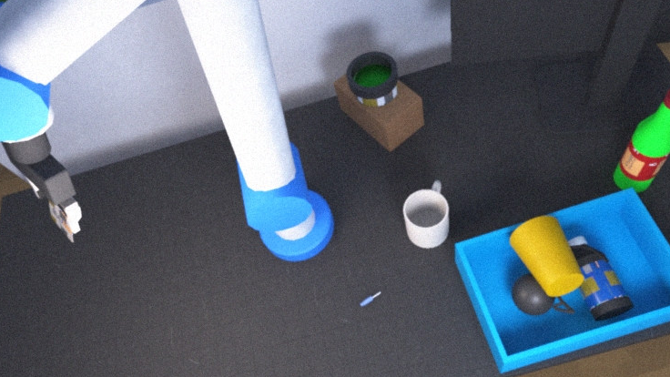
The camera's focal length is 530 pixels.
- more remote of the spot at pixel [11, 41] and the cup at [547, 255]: the cup at [547, 255]
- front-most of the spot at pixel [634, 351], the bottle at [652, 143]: the bottle at [652, 143]
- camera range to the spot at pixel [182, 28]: 105.5 centimeters
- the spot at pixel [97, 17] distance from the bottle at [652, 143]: 77.6 centimeters
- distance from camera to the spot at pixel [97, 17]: 52.5 centimeters
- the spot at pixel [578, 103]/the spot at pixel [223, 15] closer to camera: the spot at pixel [223, 15]
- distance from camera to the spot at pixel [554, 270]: 76.4 centimeters
